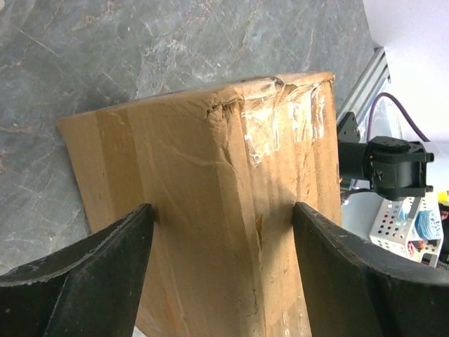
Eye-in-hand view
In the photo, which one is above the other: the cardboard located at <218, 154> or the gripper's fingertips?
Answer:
The cardboard located at <218, 154> appears above the gripper's fingertips in the photo.
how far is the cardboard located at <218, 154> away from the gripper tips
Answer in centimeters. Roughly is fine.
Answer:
The fingertips are 5 centimetres from the cardboard located at <218, 154>.
